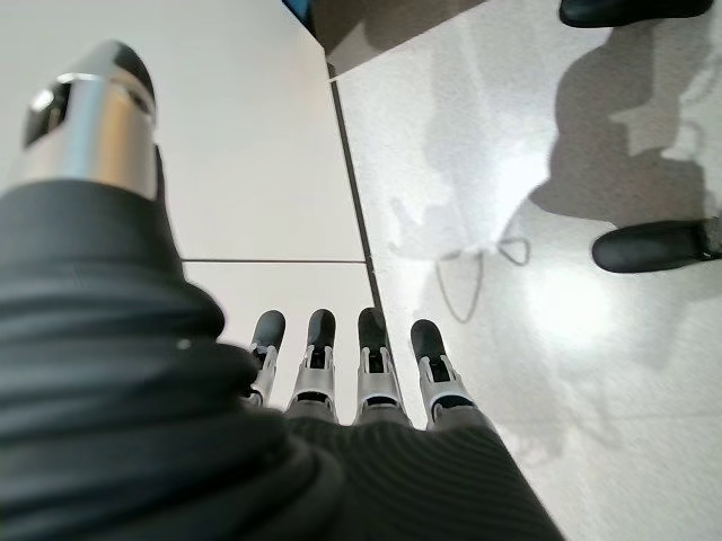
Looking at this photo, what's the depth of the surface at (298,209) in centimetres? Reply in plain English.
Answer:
Looking through the camera, the surface at (298,209) is about 41.5 centimetres away.
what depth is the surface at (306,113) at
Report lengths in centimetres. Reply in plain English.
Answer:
Along the camera's viewing axis, the surface at (306,113) is 48.6 centimetres out.
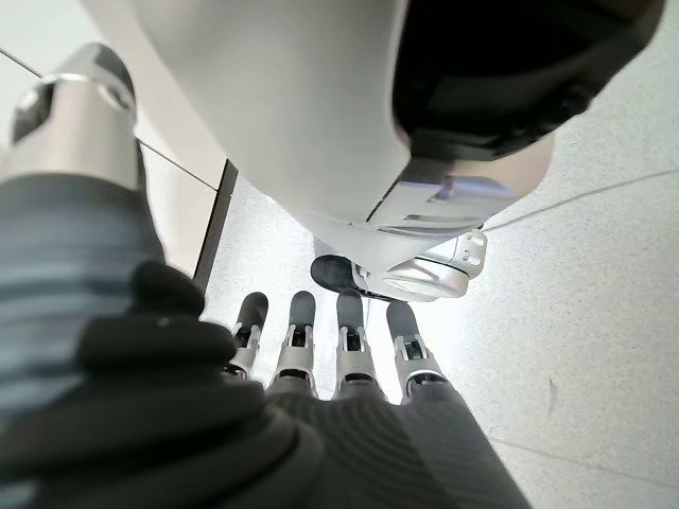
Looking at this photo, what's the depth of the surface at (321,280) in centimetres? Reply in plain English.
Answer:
Looking through the camera, the surface at (321,280) is about 57.3 centimetres away.
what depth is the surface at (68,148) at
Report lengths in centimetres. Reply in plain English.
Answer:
Along the camera's viewing axis, the surface at (68,148) is 6.4 centimetres out.
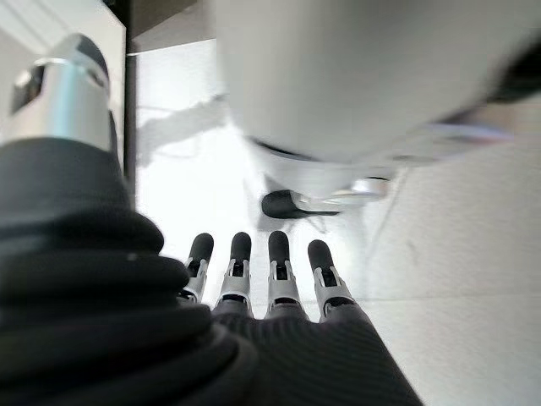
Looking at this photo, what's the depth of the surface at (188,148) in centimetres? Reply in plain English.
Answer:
Looking through the camera, the surface at (188,148) is about 63.5 centimetres away.
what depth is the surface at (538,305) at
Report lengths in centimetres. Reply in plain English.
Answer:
Along the camera's viewing axis, the surface at (538,305) is 52.2 centimetres out.
